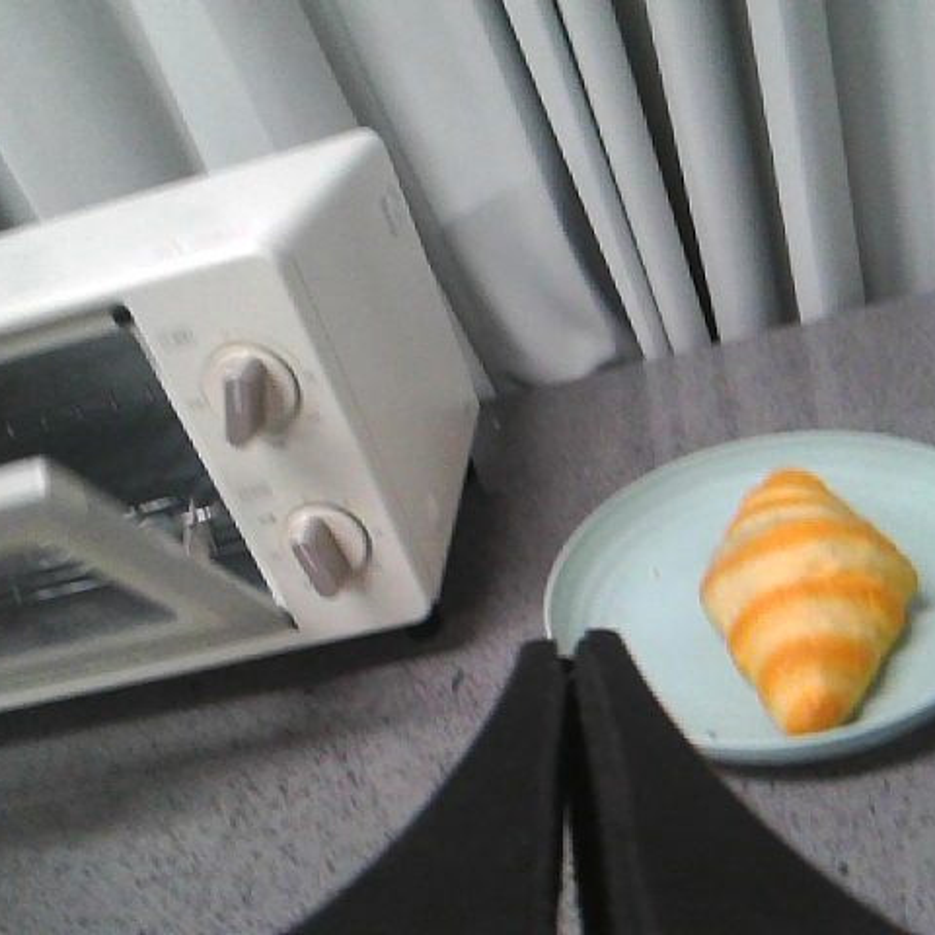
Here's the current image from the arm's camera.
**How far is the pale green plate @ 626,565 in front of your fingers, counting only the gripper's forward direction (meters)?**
The remaining forward travel before the fingers are even with the pale green plate @ 626,565 is 0.314 meters.

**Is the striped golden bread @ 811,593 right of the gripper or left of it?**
The lateral correction needed for the striped golden bread @ 811,593 is to the right.

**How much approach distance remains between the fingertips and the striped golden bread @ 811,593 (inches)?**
The forward offset of the striped golden bread @ 811,593 from the gripper's fingertips along the gripper's axis is 8.3 inches.

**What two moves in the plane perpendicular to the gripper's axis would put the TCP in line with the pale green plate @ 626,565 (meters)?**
The in-plane displacement from the gripper axis to the pale green plate @ 626,565 amounts to 0.028 meters right and 0.146 meters down.

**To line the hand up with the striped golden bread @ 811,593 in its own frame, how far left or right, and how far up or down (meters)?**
The sideways and vertical offset from the gripper's axis to the striped golden bread @ 811,593 is 0.089 meters right and 0.103 meters down.

